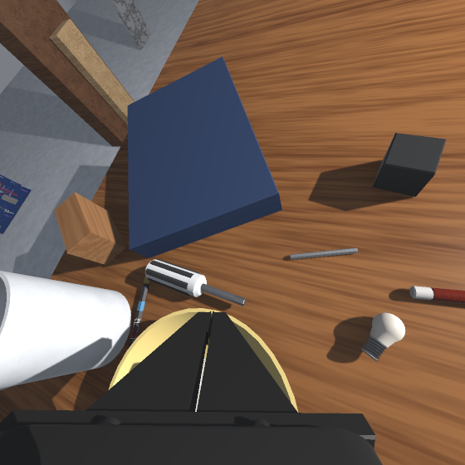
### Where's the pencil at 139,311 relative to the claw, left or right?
Left for the pencil at 139,311.

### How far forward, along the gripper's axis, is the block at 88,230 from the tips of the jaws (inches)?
Something like 4.6 inches.

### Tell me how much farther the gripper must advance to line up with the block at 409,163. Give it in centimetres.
6.4 centimetres from the fingertips.

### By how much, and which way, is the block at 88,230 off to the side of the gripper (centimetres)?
Looks like 14.2 centimetres to the left.

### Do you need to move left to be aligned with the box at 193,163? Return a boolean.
true

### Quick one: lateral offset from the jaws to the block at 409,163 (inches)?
Maybe 6.0 inches to the right.

